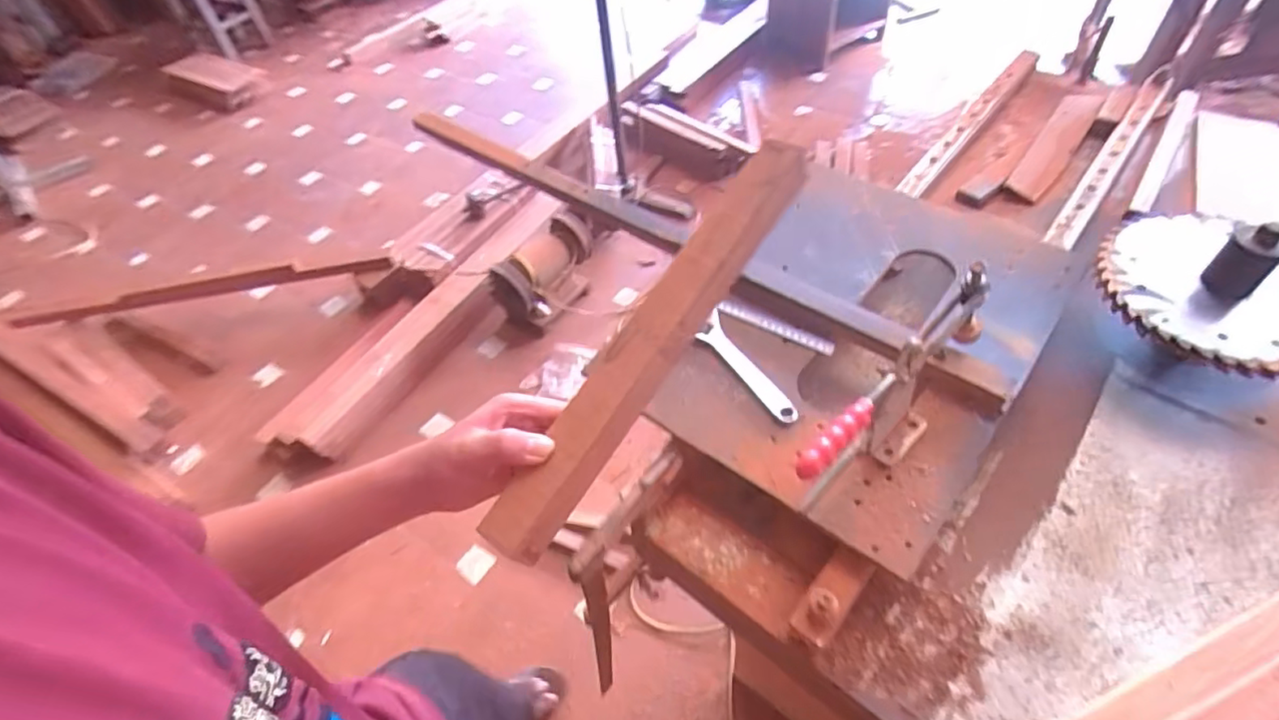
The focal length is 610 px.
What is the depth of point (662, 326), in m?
0.387
